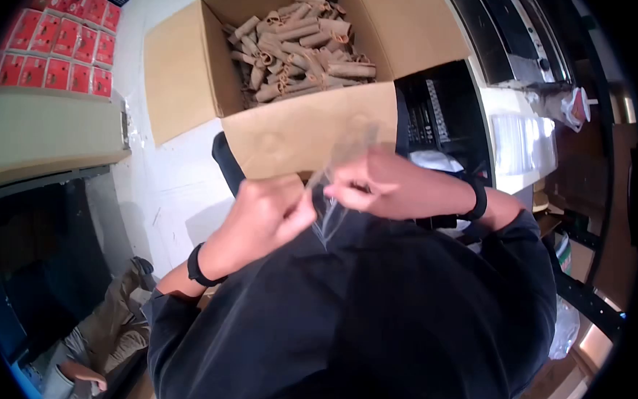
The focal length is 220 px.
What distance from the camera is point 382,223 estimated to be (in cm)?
33.6

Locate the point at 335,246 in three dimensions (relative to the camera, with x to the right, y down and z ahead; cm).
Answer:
(2.3, 6.5, 30.5)

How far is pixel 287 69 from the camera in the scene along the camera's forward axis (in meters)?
0.464

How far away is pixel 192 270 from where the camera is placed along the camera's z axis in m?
0.251

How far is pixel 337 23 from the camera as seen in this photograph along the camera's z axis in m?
0.383

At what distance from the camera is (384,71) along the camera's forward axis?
15.04 inches

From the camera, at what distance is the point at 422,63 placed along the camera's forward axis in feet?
0.961

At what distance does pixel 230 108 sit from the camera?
48.5 centimetres

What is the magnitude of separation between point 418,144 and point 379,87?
0.473 meters

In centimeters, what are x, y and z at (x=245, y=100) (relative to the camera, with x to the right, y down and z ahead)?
(-19.8, -27.3, 54.9)

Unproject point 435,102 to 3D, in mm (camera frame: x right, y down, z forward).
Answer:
(513, -417, 809)

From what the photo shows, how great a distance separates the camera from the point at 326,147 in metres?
0.406

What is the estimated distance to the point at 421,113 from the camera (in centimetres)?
64.7
